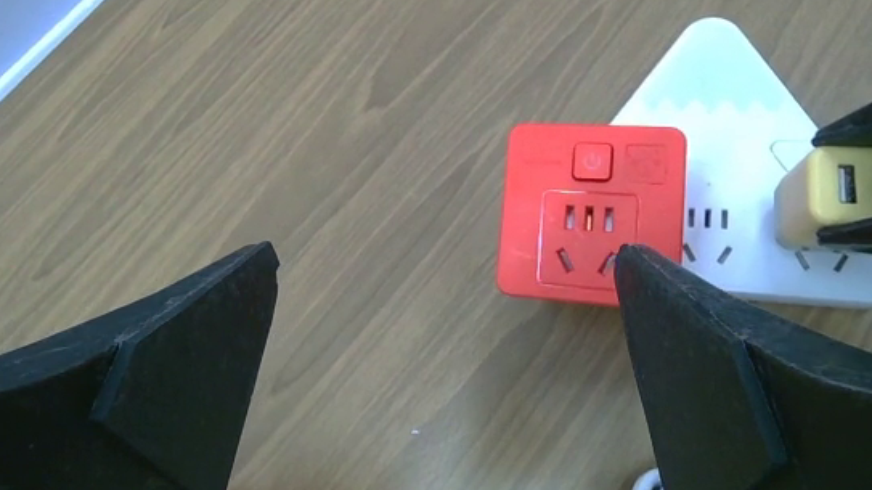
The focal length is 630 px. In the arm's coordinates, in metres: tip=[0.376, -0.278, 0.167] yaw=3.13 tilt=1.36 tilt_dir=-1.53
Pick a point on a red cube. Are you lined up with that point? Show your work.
Red cube: at (594, 214)
Going straight down, the gripper lands at: (542, 370)
Offset right in the picture ≈ 0.034 m
Offset up in the picture ≈ 0.031 m
Picture right, in the arm's axes = (cos(yaw), sin(yaw)) = (cos(3.13), sin(3.13)) = (-1.000, 0.012)
Picture up, in the arm's axes = (-sin(yaw), cos(yaw)) = (-0.012, -1.000)
Move = offset right × picture right + offset up × picture up = 0.034 × (-1.000, 0.012) + 0.031 × (-0.012, -1.000) = (-0.034, -0.031) m
Goal = tip + move = (0.376, -0.278) + (-0.034, -0.031) = (0.342, -0.309) m
Distance to move = √((-0.034)² + (-0.031)²) = 0.046 m
Lined up (within 0.02 m)? 0.046 ≥ 0.02, so no
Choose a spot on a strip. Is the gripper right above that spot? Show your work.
Strip: at (721, 100)
Going straight down, the gripper lands at: (542, 370)
Offset right in the picture ≈ 0.088 m
Offset up in the picture ≈ 0.095 m
Picture right, in the arm's axes = (cos(yaw), sin(yaw)) = (cos(3.13), sin(3.13)) = (-1.000, 0.012)
Picture up, in the arm's axes = (-sin(yaw), cos(yaw)) = (-0.012, -1.000)
Move = offset right × picture right + offset up × picture up = 0.088 × (-1.000, 0.012) + 0.095 × (-0.012, -1.000) = (-0.089, -0.094) m
Goal = tip + move = (0.376, -0.278) + (-0.089, -0.094) = (0.287, -0.372) m
Distance to move = √((-0.089)² + (-0.094)²) = 0.129 m
Lined up (within 0.02 m)? 0.129 ≥ 0.02, so no
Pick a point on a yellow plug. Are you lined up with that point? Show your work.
Yellow plug: at (859, 196)
Going straight down, the gripper lands at: (542, 370)
Offset right in the picture ≈ 0.112 m
Offset up in the picture ≈ 0.027 m
Picture right, in the arm's axes = (cos(yaw), sin(yaw)) = (cos(3.13), sin(3.13)) = (-1.000, 0.012)
Picture up, in the arm's axes = (-sin(yaw), cos(yaw)) = (-0.012, -1.000)
Move = offset right × picture right + offset up × picture up = 0.112 × (-1.000, 0.012) + 0.027 × (-0.012, -1.000) = (-0.112, -0.026) m
Goal = tip + move = (0.376, -0.278) + (-0.112, -0.026) = (0.264, -0.304) m
Distance to move = √((-0.112)² + (-0.026)²) = 0.115 m
Lined up (within 0.02 m)? 0.115 ≥ 0.02, so no
